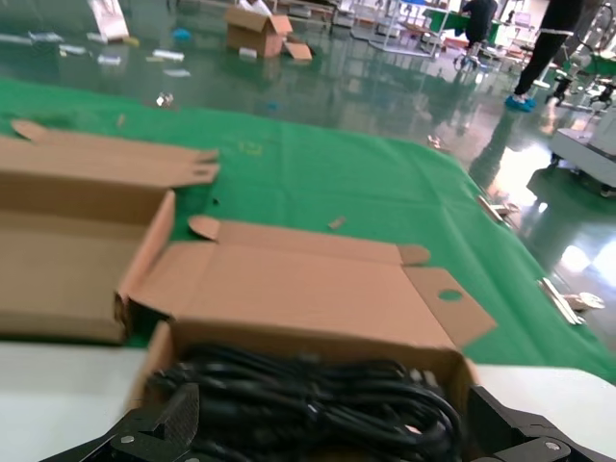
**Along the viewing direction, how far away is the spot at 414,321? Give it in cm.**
around 35 centimetres

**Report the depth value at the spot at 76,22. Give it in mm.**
around 3955 millimetres

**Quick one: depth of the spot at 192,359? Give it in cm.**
around 29 centimetres

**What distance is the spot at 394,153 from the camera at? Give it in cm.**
around 78 centimetres

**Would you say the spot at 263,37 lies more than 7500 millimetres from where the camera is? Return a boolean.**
false

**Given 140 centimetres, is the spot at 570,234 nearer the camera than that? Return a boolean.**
false

